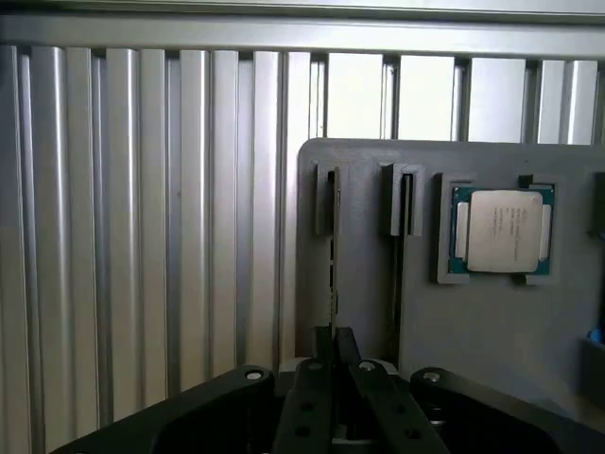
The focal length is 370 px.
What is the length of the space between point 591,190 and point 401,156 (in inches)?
4.18

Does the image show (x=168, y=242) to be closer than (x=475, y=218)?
No

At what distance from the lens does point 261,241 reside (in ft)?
0.687

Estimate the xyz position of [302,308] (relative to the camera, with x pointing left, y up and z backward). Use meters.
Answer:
(-0.001, -0.043, -0.209)

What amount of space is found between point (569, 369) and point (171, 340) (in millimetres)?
227

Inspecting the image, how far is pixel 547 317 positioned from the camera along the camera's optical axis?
20.6 cm

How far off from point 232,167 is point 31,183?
11.3 centimetres

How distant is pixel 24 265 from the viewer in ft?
0.686

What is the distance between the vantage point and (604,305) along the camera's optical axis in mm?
205

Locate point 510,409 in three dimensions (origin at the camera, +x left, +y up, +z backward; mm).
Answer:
(-48, -41, -84)

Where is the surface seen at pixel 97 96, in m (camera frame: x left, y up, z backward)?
(0.113, 0.075, -0.205)

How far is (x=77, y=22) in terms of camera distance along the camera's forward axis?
20.0 cm

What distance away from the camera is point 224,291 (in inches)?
8.32

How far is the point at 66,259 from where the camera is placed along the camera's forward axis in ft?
0.688

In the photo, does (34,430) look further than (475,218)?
Yes

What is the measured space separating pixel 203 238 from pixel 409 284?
0.117 m

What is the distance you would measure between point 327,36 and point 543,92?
124 mm

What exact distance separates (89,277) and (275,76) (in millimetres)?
154

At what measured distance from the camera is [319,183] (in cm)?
18.7

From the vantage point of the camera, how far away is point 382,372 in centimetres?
10.5
